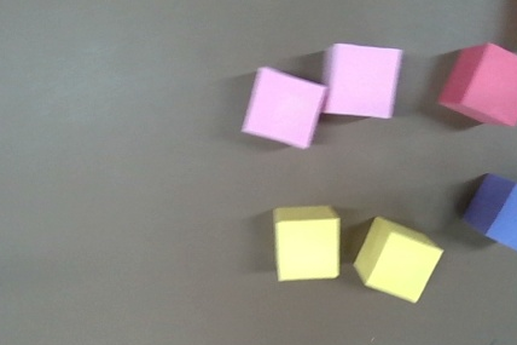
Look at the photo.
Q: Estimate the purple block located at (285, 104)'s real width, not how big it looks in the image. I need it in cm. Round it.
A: 7 centimeters
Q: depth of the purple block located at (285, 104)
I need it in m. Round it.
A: 0.44 meters
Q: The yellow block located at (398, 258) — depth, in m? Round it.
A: 0.48 meters
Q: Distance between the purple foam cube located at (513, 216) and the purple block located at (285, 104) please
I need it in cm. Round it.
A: 26 centimeters
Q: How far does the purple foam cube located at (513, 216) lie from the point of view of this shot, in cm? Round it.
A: 48 centimeters
